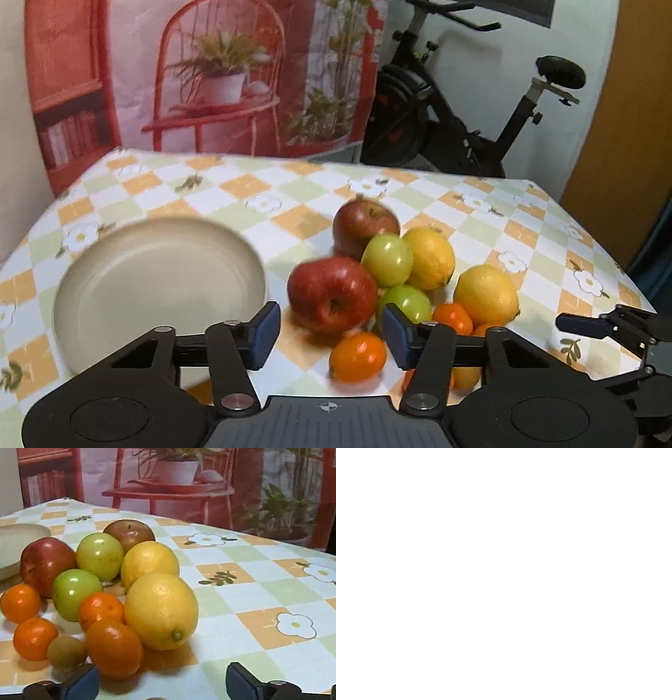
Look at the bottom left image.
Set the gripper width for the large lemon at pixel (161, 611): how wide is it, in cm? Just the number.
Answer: 5
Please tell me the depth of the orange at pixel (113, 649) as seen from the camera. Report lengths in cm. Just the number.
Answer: 19
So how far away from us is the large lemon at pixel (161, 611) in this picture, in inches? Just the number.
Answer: 8
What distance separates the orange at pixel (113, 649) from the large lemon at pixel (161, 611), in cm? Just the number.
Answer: 4
